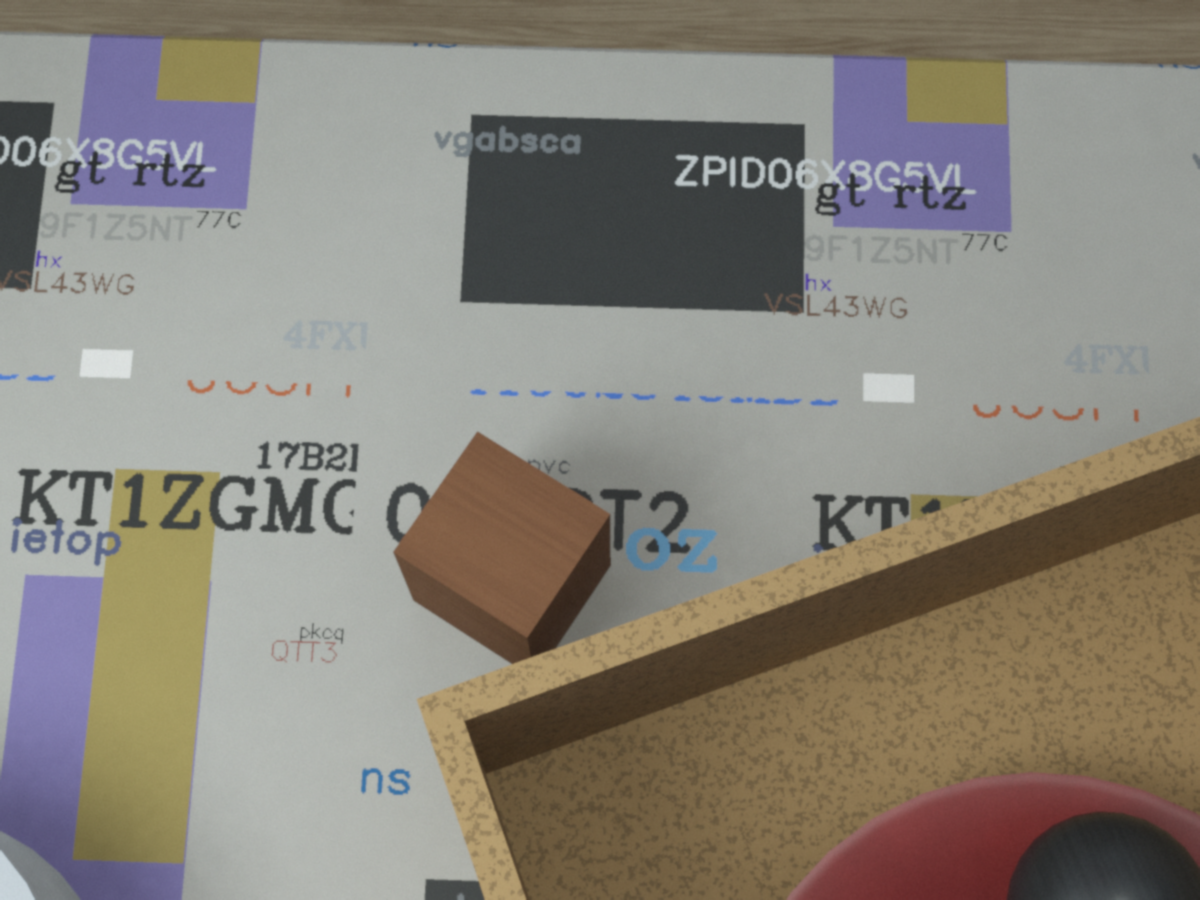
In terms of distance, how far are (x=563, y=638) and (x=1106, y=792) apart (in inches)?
5.08

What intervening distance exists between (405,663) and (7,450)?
0.369ft

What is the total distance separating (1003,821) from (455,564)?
13.5 centimetres

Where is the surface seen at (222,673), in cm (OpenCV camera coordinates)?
(-8.9, 5.3, 48.8)

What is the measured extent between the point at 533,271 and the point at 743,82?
0.075 metres

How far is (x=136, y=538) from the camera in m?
0.497

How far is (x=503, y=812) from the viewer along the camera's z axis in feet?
1.556

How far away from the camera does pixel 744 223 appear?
1.708 feet

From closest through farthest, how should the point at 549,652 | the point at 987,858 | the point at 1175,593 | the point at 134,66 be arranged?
the point at 549,652
the point at 987,858
the point at 1175,593
the point at 134,66

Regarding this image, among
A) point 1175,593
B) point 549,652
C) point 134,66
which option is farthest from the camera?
point 134,66

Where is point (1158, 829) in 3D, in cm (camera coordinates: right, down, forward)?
(11.8, 8.0, 43.4)

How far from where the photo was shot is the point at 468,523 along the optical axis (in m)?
0.449

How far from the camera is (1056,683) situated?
0.482m

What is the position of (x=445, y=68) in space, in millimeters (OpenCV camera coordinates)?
(-40, -99, 534)

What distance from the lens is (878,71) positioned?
533 mm

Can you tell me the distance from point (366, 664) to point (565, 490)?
0.073m

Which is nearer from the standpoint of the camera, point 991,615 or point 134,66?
point 991,615

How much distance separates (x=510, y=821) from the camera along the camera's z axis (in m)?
0.474

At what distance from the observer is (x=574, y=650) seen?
412 millimetres

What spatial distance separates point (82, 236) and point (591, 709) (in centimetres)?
18.5

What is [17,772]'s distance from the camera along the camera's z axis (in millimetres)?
481

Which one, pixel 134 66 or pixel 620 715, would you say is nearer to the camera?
pixel 620 715
